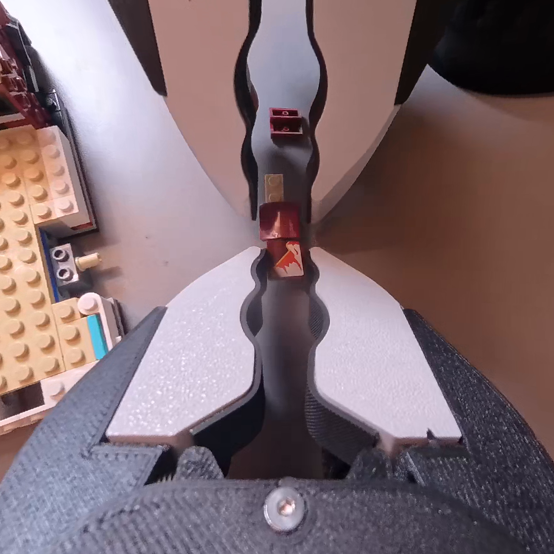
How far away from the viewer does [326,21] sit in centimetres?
8.9

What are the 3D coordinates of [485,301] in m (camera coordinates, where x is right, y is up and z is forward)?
(0.100, -0.012, 0.160)

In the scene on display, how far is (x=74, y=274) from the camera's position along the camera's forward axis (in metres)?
0.133

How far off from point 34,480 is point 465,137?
0.221m

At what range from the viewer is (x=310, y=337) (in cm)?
14.8

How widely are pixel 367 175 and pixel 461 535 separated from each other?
6.07 inches

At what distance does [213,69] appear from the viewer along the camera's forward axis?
0.099 m

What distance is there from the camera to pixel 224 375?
7.6 cm

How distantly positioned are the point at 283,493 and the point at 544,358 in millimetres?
161

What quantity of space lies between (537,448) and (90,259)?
147 mm

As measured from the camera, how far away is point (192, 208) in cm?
15.9

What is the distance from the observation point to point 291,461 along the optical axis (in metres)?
0.135

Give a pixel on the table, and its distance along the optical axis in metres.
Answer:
(121,140), 0.164 metres

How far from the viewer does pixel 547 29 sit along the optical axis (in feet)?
0.601

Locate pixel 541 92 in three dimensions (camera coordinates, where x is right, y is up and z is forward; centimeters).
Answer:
(15.7, 11.0, 19.7)
